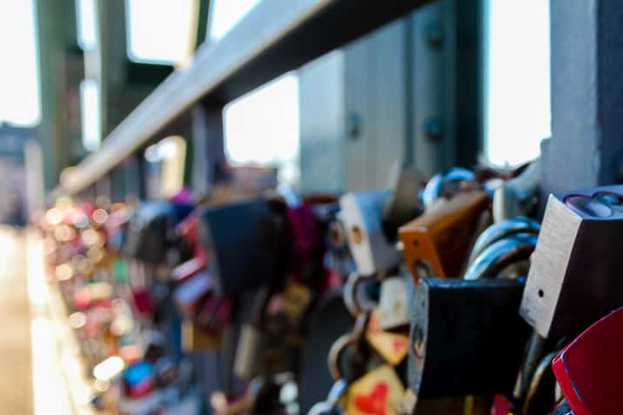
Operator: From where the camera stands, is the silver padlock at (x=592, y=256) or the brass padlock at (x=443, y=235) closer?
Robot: silver padlock
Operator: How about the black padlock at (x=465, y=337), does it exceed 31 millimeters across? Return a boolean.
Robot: True
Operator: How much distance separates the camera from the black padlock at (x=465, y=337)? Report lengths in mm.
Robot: 384
